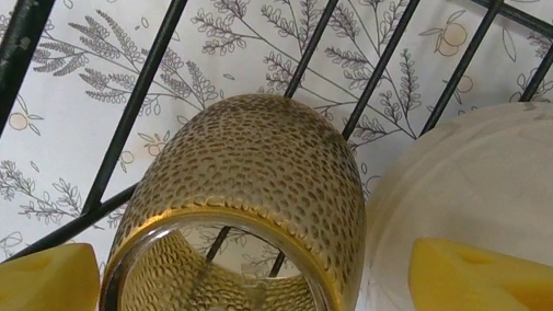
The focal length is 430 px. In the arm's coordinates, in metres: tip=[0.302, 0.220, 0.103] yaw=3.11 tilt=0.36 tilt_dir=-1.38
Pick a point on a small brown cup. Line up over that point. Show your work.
Small brown cup: pixel (255, 198)
Going straight down, the gripper lands at: (268, 162)
Gap right in the picture ≈ 0.001 m
Gap up in the picture ≈ 0.015 m, ignoring height (the point only appears below the landing spot because of the viewpoint)
Picture right, in the arm's axes = (cos(yaw), sin(yaw)) = (cos(3.11), sin(3.11)) = (-1.000, 0.032)
Picture up, in the arm's axes = (-sin(yaw), cos(yaw)) = (-0.032, -1.000)
Move = gap right * picture right + gap up * picture up = 0.001 * (-1.000, 0.032) + 0.015 * (-0.032, -1.000) = (-0.001, -0.015) m
Target = tip + move = (0.302, 0.220) + (-0.001, -0.015) = (0.301, 0.205) m
Length of the move = sqrt((-0.001)^2 + (-0.015)^2) = 0.015 m
Lined up to begin with (within 0.02 m)? 0.015 < 0.02, so yes
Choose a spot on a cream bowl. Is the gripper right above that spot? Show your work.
Cream bowl: pixel (487, 185)
Going straight down, the gripper lands at: (268, 162)
Gap right in the picture ≈ 0.063 m
Gap up in the picture ≈ 0.009 m, ignoring height (the point only appears below the landing spot because of the viewpoint)
Picture right, in the arm's axes = (cos(yaw), sin(yaw)) = (cos(3.11), sin(3.11)) = (-1.000, 0.032)
Picture up, in the arm's axes = (-sin(yaw), cos(yaw)) = (-0.032, -1.000)
Move = gap right * picture right + gap up * picture up = 0.063 * (-1.000, 0.032) + 0.009 * (-0.032, -1.000) = (-0.063, -0.007) m
Target = tip + move = (0.302, 0.220) + (-0.063, -0.007) = (0.239, 0.213) m
Length of the move = sqrt((-0.063)^2 + (-0.007)^2) = 0.063 m
Lined up (within 0.02 m)? 0.063 >= 0.02, so no
